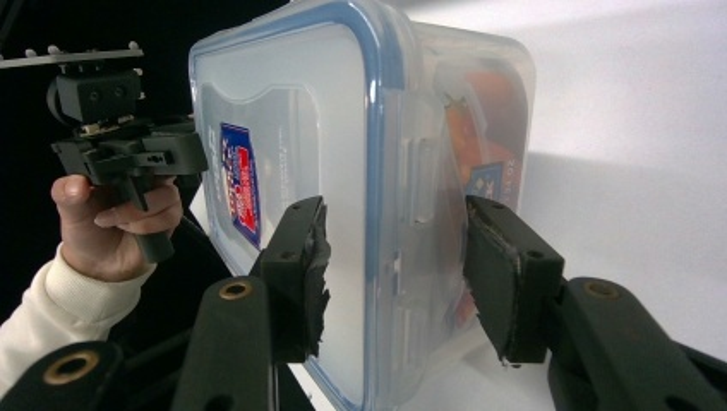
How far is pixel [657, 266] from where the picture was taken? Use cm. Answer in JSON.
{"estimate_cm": 12.3}
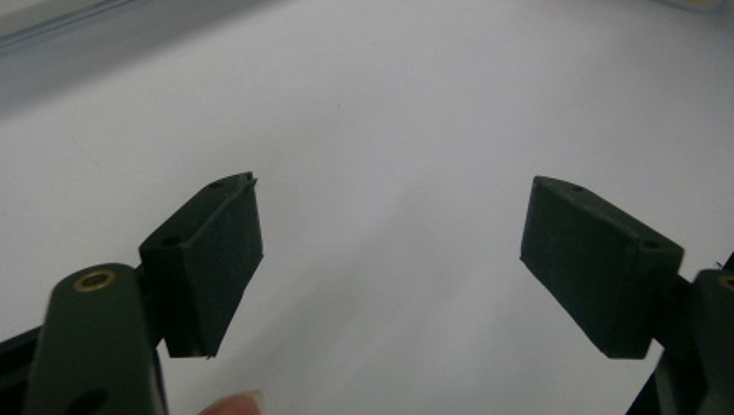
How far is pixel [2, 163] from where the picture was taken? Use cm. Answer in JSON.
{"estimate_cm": 16.0}
